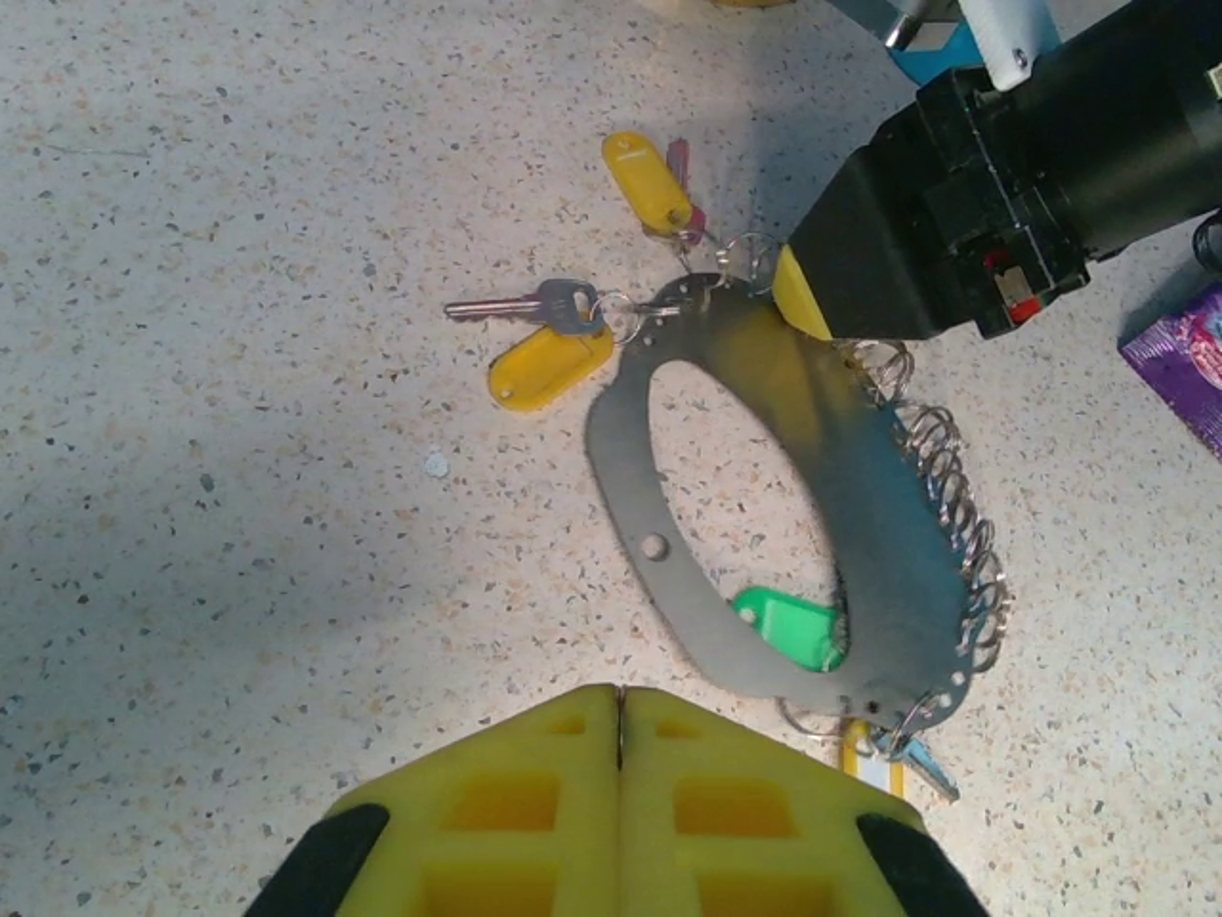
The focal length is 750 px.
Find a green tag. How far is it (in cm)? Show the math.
Pixel: (787, 621)
Edges: (780, 653), (797, 598)
Apparent size = sqrt((797 - 780)^2 + (653 - 598)^2) = 58 px
Real size ≈ 1.9 cm
Depth = focal length * real size / apparent size = 750 * 1.9 / 58 = 24.6 cm
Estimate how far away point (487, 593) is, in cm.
21.9
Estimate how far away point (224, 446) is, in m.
0.21
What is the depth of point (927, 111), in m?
0.18
